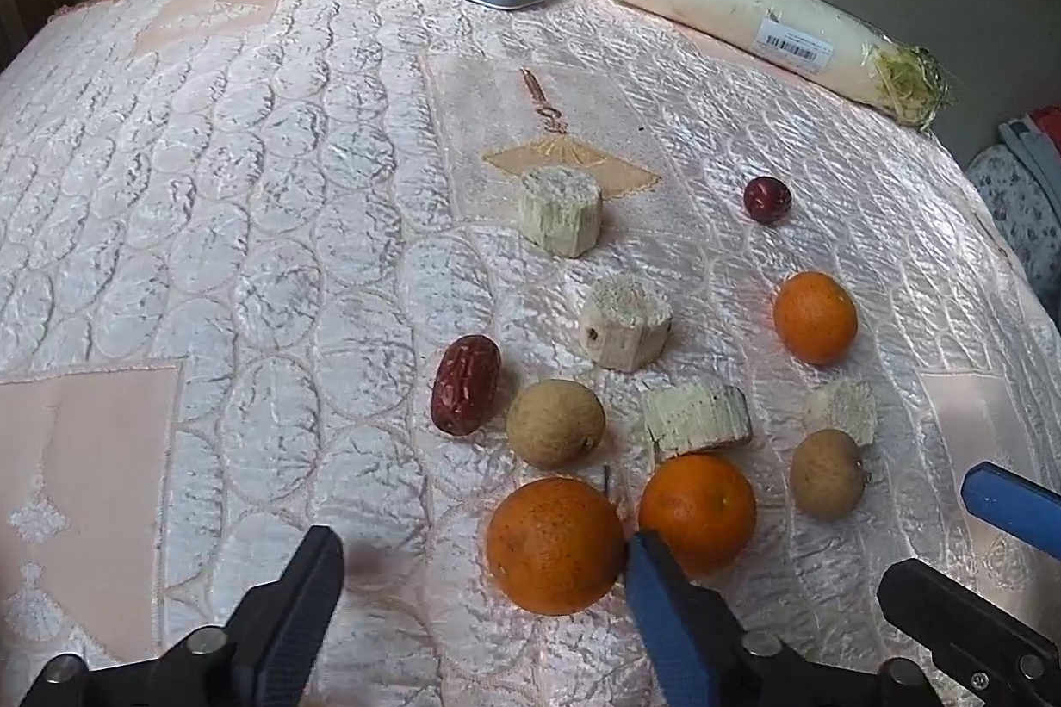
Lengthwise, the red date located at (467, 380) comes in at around 0.03 m.
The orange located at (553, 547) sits 0.11 m from the camera.
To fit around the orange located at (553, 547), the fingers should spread 0.03 m.
